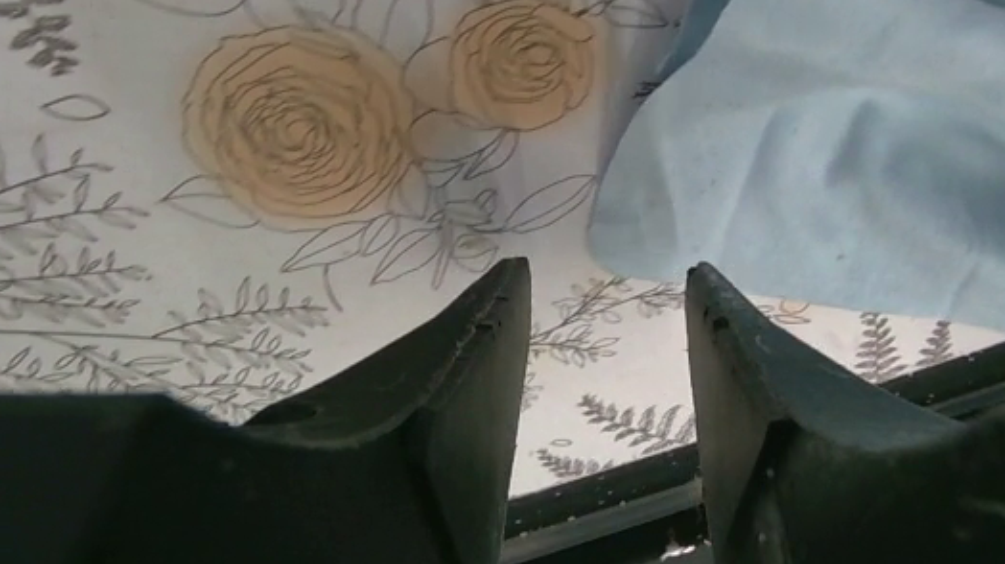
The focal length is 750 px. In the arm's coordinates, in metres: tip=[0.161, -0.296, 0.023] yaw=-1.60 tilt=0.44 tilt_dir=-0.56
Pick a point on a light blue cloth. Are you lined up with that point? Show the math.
Light blue cloth: at (915, 123)
Going straight down, the gripper lands at: (592, 242)
Error right in the picture ~ 0.068 m
Error up in the picture ~ 0.024 m
Picture right, in the arm's axes = (cos(yaw), sin(yaw)) = (cos(-1.60), sin(-1.60)) = (-0.029, -1.000)
Picture up, in the arm's axes = (-sin(yaw), cos(yaw)) = (1.000, -0.029)
Move = error right * picture right + error up * picture up = 0.068 * (-0.029, -1.000) + 0.024 * (1.000, -0.029) = (0.022, -0.069) m
New position = tip + move = (0.161, -0.296) + (0.022, -0.069) = (0.183, -0.365) m
Distance to move = sqrt(0.022**2 + (-0.069)**2) = 0.072 m
Lined up (within 0.02 m)? 0.072 >= 0.02, so no
